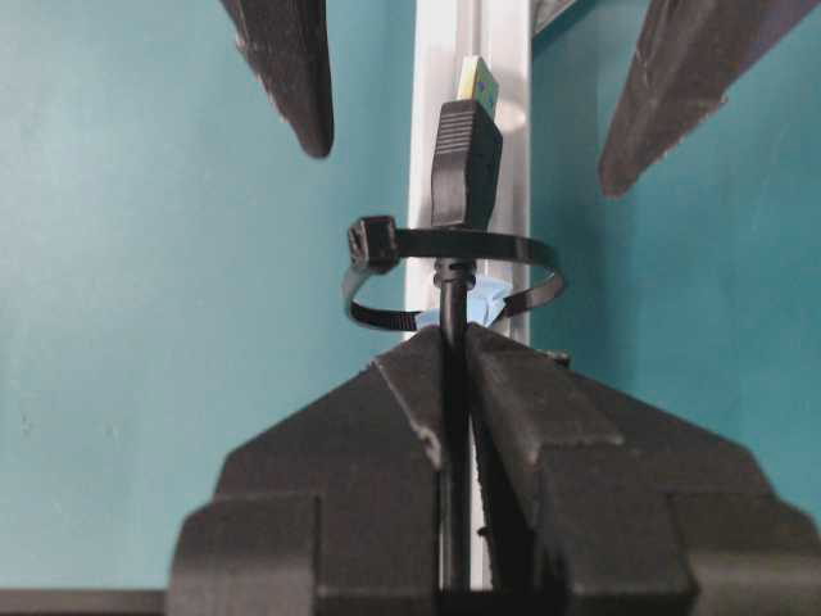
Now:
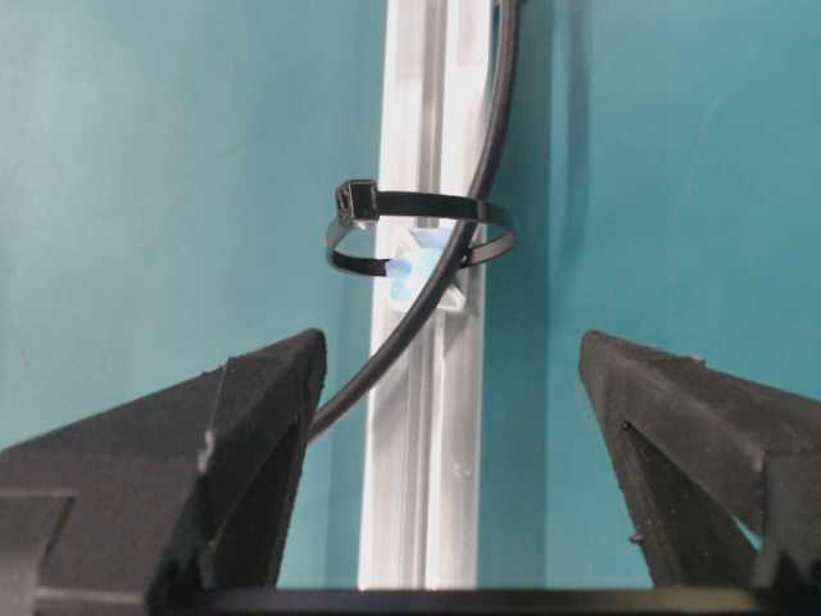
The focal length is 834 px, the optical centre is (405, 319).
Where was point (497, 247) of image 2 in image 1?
[543, 292]
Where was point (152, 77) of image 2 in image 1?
[165, 124]
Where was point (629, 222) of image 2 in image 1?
[690, 264]
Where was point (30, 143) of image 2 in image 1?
[36, 197]
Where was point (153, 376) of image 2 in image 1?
[164, 446]
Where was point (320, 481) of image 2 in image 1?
hidden
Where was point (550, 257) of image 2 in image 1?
[603, 305]
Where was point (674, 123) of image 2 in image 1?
[736, 153]
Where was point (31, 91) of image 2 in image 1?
[39, 143]
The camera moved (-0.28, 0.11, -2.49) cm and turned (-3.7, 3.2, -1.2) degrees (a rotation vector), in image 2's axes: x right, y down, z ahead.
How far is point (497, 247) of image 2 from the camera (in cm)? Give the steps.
In image 1: (543, 292)
Lens distortion: small
Corrected for the turn = (543, 292) rotated by (3.7, -3.2, 1.2) degrees = (497, 241)
Parallax in y = 241 - 247 = -6 px, too small to triangulate
Depth ≈ 20.0 cm
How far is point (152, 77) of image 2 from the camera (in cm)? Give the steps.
In image 1: (165, 124)
Lens distortion: small
Corrected for the turn = (165, 124) rotated by (3.7, -3.2, 1.2) degrees = (114, 56)
Parallax in x = 114 - 152 = -38 px
Pixels from centre = 114 - 405 = -291 px
Depth = (focal length · move right - pixels from centre · move ahead) / parallax = (834 · (-0.28) - (-291) · (-2.49)) / (-38) = (-233.52 - 724.59) / (-38) = -958.11 / (-38) = 25.2 cm
